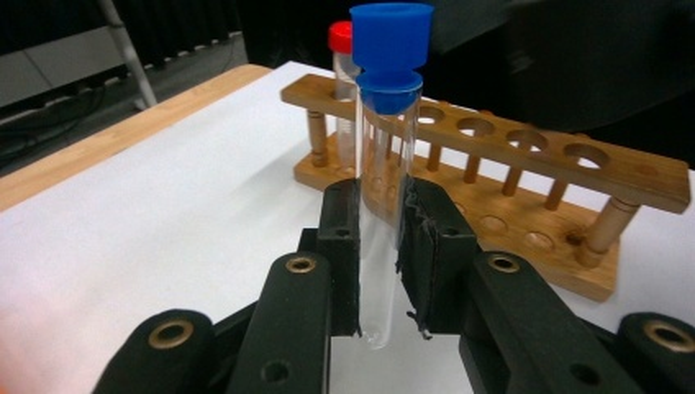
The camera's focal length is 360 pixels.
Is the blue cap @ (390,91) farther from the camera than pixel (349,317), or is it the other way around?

Pixel (349,317)

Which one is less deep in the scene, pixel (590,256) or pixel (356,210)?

Pixel (356,210)

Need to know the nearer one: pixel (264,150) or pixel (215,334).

Pixel (215,334)

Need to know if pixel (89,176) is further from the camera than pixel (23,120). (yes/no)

No

